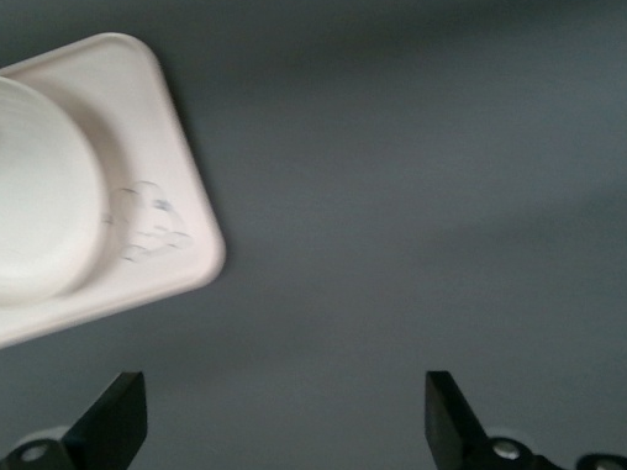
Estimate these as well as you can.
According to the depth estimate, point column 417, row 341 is 44.9 centimetres from the camera.
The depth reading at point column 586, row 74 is 39.6 centimetres.
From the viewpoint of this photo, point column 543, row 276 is 43.5 centimetres away.
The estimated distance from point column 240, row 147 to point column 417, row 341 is 24.0 centimetres.
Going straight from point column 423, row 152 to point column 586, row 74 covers 14.9 centimetres.
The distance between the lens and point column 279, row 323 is 44.6 centimetres.
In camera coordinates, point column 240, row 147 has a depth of 41.1 centimetres.
